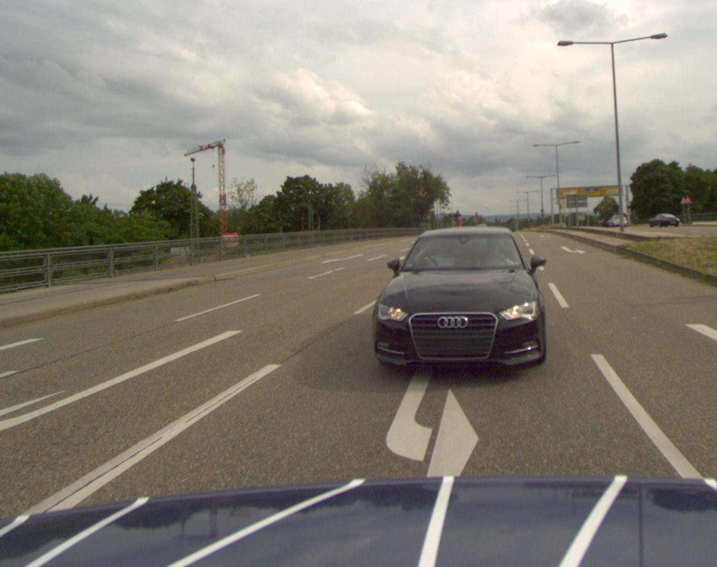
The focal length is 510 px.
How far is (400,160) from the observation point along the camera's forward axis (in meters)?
69.7

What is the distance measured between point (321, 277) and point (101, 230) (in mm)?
66932

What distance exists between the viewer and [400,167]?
69.7 meters

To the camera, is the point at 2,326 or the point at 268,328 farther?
the point at 2,326

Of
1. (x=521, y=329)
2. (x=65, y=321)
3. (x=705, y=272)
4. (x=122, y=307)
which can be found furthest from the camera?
(x=122, y=307)

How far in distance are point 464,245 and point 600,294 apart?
193 inches

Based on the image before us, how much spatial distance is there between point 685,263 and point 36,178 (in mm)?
83680

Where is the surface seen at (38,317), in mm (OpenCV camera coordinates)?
(-6022, 560, 11416)

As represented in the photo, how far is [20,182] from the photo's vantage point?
246 feet

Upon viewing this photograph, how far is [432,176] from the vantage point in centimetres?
6897

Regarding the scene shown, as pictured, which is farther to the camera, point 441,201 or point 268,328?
point 441,201

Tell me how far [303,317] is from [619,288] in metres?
6.47

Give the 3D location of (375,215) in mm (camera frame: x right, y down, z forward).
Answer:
(3090, -9732, 72274)

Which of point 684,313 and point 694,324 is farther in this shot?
point 684,313

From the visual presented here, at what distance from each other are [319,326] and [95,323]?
5.02 m

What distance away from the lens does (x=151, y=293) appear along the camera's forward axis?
14333mm

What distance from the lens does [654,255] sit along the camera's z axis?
1412 centimetres

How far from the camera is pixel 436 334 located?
15.4 ft

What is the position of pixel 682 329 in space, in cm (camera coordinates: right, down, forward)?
(449, 67, 647)

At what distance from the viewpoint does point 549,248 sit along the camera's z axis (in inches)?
881

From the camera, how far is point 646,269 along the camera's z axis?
42.3ft

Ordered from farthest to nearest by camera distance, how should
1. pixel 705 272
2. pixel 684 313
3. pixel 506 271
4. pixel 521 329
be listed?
1. pixel 705 272
2. pixel 684 313
3. pixel 506 271
4. pixel 521 329

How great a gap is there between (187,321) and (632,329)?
7.85m
